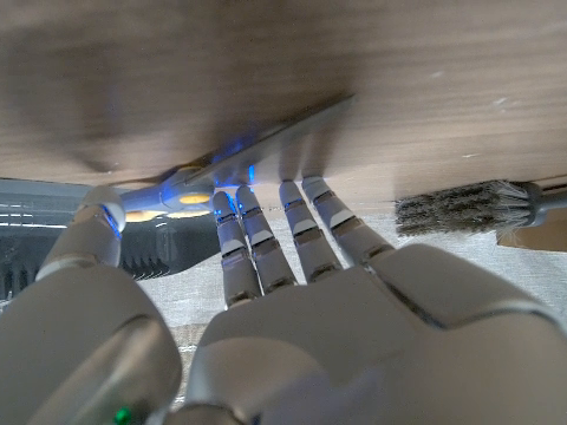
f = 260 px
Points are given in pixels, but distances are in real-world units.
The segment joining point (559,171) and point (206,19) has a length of 28.1 cm.
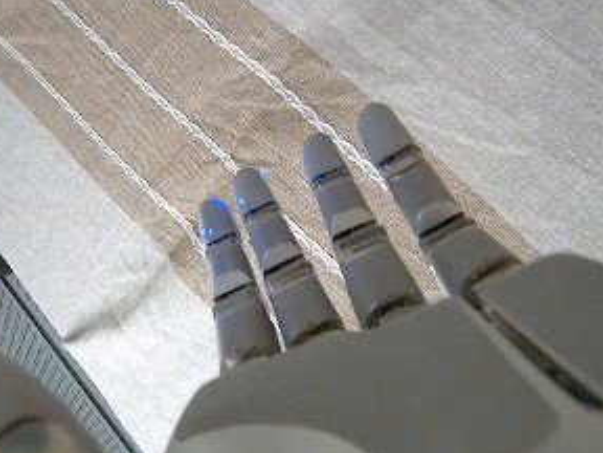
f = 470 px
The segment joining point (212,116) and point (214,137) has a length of 2.4 cm.
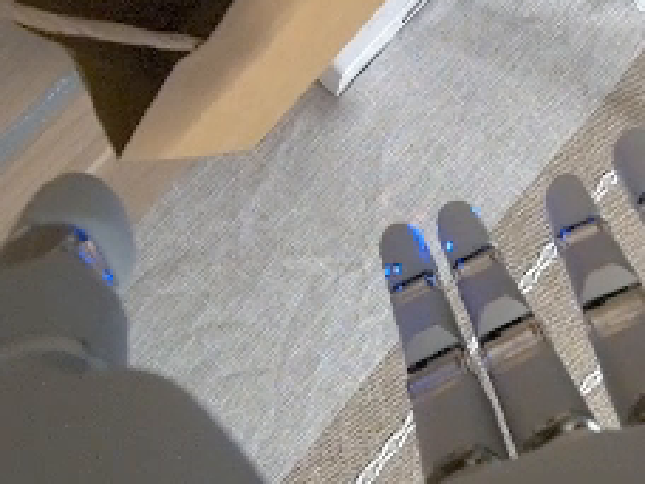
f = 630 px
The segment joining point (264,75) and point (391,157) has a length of 32.0 cm.
